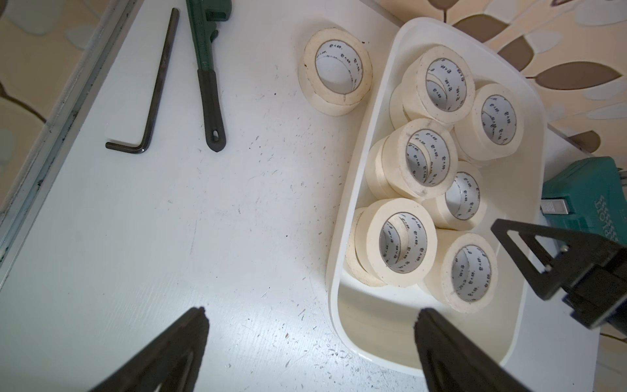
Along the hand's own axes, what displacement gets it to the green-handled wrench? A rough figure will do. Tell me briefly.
About 15 cm left, 15 cm up and 31 cm forward.
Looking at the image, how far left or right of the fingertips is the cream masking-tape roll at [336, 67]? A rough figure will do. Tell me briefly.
Roughly 4 cm right for the cream masking-tape roll at [336, 67].
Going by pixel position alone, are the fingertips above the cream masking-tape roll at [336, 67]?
No.
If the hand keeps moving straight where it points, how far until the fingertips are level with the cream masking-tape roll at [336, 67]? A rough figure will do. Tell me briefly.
Still 37 cm.
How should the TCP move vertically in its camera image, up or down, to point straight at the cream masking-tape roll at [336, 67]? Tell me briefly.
Up in the wrist-cam view.
